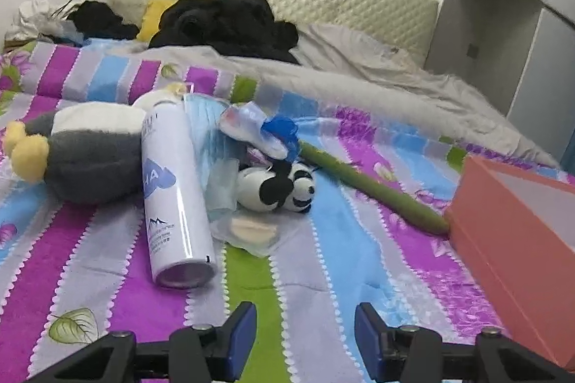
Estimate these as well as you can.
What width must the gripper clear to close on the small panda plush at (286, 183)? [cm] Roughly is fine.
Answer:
6 cm
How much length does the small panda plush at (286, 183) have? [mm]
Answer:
94 mm
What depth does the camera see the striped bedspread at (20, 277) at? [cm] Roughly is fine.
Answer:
27 cm
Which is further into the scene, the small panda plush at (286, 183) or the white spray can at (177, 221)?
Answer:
The small panda plush
